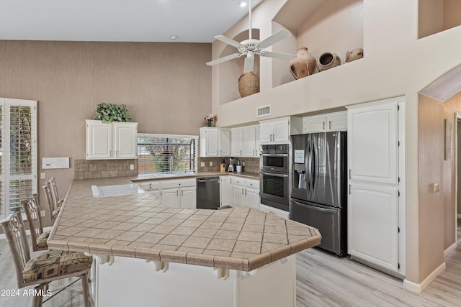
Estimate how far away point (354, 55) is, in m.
3.230
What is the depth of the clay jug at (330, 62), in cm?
366.2
